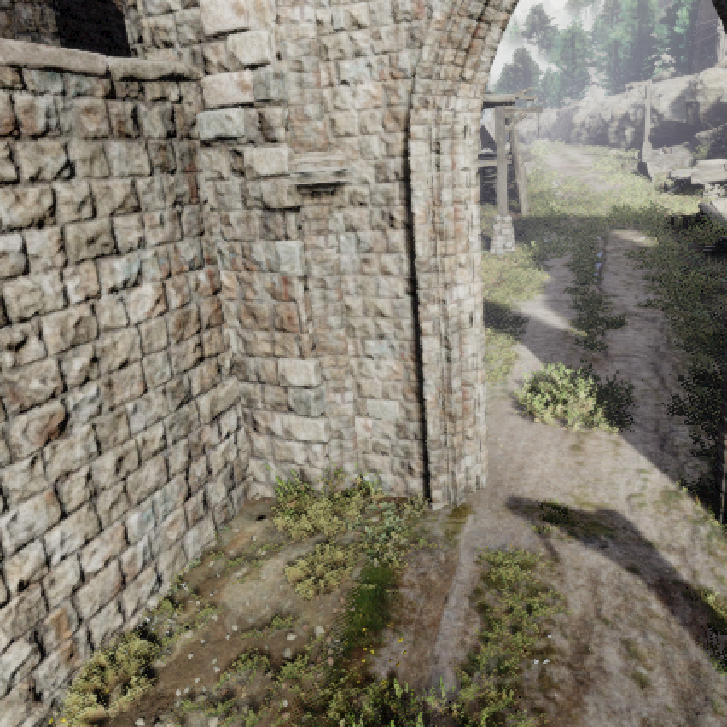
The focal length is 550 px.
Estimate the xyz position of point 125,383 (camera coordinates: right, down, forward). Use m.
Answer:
(-2.68, 0.17, 6.52)

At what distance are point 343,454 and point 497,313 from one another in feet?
23.2

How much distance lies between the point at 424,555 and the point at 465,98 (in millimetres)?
5647

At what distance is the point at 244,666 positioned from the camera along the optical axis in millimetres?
6373

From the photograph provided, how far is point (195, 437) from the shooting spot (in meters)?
7.65

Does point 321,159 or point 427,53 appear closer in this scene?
point 427,53

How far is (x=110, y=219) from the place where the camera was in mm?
6056

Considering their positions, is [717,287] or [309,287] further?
[717,287]

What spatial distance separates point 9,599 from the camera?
5665mm

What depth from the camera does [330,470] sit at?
8.39 meters

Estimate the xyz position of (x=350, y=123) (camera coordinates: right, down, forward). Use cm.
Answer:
(-15, -302, 656)

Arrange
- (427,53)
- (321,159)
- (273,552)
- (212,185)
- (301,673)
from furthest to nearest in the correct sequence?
1. (273,552)
2. (212,185)
3. (321,159)
4. (301,673)
5. (427,53)

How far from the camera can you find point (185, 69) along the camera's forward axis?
6.69 m

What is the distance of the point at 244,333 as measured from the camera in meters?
7.91

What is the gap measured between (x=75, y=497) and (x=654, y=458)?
750 cm

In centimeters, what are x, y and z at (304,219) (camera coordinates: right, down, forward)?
(-75, -192, 704)

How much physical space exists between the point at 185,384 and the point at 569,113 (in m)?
57.8

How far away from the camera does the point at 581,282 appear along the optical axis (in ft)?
47.2

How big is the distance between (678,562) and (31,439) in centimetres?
705

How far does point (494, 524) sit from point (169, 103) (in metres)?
6.75

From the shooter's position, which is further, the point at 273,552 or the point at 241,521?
the point at 241,521

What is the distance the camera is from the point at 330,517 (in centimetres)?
798

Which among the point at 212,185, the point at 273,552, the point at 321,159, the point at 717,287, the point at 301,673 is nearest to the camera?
the point at 301,673
